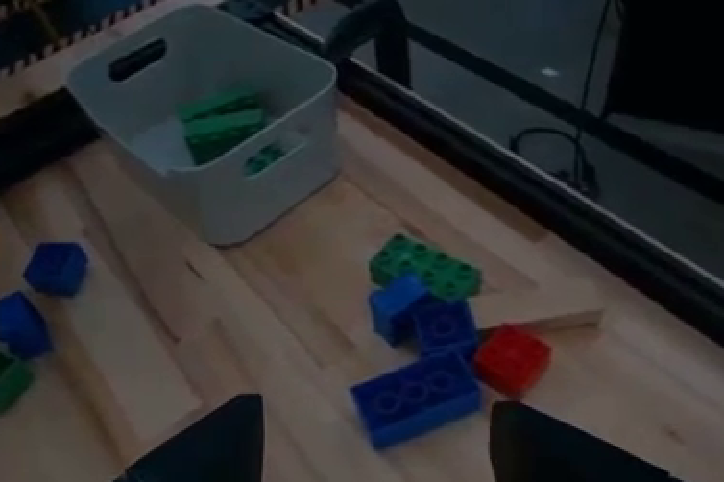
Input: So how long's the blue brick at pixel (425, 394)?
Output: ~6.4 centimeters.
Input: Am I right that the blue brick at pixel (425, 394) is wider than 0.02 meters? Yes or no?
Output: Yes.
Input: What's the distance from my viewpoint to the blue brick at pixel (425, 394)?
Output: ~33.7 centimeters.
